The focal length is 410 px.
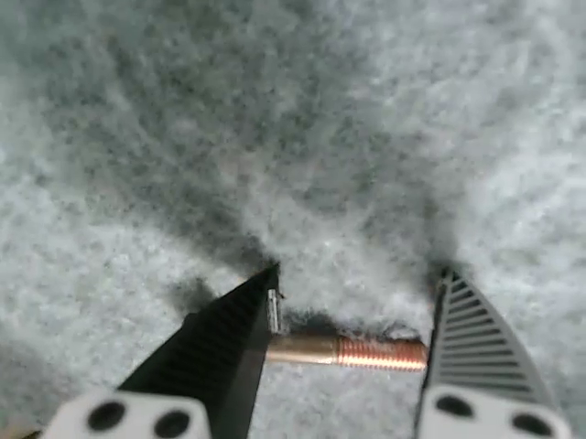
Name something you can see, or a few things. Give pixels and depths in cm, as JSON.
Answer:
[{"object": "copper bolt", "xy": [347, 349], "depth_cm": 12.2}, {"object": "grey table", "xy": [276, 137], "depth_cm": 9.3}]

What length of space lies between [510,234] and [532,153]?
0.068ft

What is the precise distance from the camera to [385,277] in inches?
4.36

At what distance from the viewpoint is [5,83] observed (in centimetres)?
9.3

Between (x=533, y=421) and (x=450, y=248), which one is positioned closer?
(x=533, y=421)

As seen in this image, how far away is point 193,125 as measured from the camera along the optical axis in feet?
0.31

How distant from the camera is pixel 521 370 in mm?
83

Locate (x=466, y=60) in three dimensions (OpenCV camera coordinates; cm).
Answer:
(3.4, -3.2, 8.2)

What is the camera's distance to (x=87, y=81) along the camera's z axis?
91 mm

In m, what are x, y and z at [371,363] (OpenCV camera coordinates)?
(0.023, 0.042, 0.122)

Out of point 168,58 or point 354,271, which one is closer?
point 168,58

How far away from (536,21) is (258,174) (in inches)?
2.49

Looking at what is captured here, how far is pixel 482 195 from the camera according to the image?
0.10 metres

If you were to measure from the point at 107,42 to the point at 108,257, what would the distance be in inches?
2.26

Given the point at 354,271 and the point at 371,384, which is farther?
the point at 371,384

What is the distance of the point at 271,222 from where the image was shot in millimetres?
105

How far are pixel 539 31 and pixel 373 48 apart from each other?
31 mm

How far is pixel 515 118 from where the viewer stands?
8.7cm
